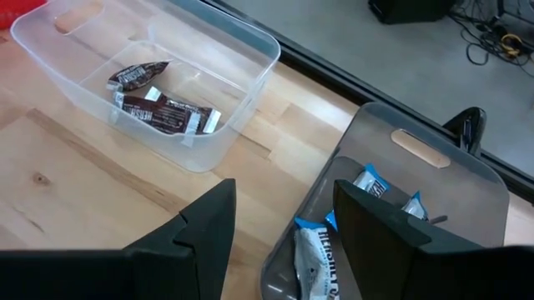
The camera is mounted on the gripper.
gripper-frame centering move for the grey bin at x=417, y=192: right: 5.6 in, down: 3.2 in
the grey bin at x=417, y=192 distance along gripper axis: 5.7 in
